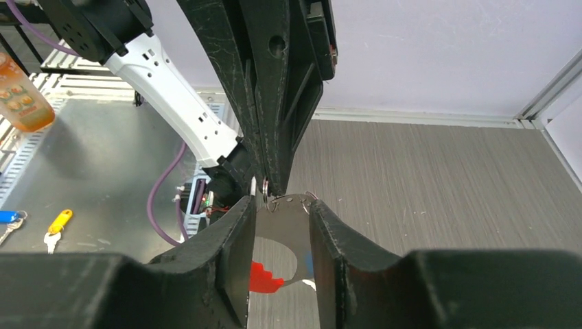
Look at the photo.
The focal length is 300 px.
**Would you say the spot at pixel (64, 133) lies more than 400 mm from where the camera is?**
yes

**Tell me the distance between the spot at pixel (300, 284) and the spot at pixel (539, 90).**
That's roughly 778 mm.

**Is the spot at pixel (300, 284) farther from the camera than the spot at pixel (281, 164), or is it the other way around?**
I think the spot at pixel (300, 284).

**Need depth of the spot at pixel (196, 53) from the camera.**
That's 671 mm.

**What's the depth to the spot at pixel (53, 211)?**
540 mm or so.

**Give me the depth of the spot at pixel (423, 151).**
680 mm, roughly.

